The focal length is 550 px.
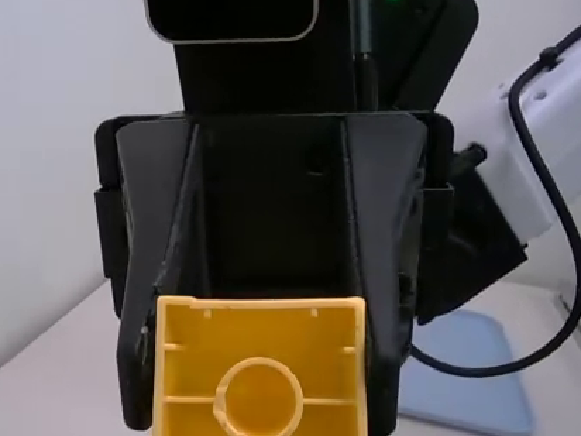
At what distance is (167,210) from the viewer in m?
0.111

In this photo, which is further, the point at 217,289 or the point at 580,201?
the point at 580,201

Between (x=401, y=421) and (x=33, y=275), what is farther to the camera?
(x=33, y=275)

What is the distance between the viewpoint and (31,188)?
616 mm

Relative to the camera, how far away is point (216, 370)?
82 mm

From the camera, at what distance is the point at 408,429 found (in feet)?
1.830

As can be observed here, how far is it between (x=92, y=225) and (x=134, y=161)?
0.687 meters

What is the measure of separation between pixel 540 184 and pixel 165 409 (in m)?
0.221

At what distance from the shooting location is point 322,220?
6.12 inches

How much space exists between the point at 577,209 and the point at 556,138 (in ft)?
2.346

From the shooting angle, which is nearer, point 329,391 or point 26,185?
point 329,391

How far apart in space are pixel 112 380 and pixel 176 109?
1.830 feet

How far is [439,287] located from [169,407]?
6.88 inches

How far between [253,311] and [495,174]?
191 mm

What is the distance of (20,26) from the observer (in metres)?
0.564

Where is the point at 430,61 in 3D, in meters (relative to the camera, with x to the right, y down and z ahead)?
(0.056, -0.062, 0.231)

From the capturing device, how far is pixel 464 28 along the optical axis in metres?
0.232

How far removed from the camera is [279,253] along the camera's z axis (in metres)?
0.158

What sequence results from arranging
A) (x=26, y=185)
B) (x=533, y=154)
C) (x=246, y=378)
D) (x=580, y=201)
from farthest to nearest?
(x=580, y=201) > (x=26, y=185) > (x=533, y=154) > (x=246, y=378)

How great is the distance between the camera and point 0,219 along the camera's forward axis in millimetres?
569

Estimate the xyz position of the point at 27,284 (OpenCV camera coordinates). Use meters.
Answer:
(-0.311, 0.078, 0.627)

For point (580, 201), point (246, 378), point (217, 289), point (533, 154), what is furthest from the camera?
point (580, 201)

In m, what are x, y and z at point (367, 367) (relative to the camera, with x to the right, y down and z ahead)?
(0.012, 0.023, 0.082)
